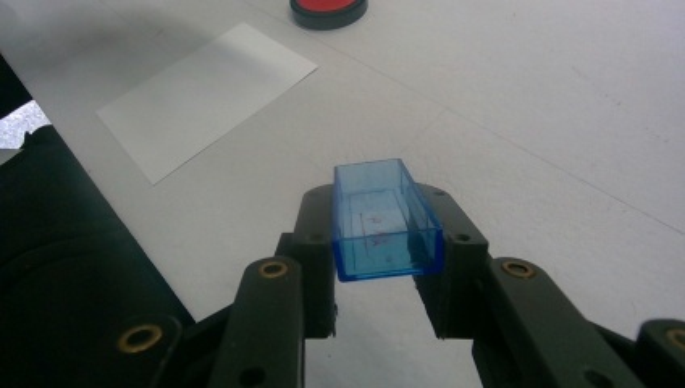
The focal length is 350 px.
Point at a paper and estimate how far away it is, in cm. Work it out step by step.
Pixel: (172, 117)
Edges: (125, 148), (274, 42)
Span in pixels = √((274 - 125)² + (148 - 42)²) = 183 px
Real span ≈ 14.4 cm
Depth = focal length × real span / span in pixels = 350 × 14.4 / 183 = 27.5 cm
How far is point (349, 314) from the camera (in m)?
0.173
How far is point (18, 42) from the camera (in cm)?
34.0
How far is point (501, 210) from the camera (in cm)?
19.3
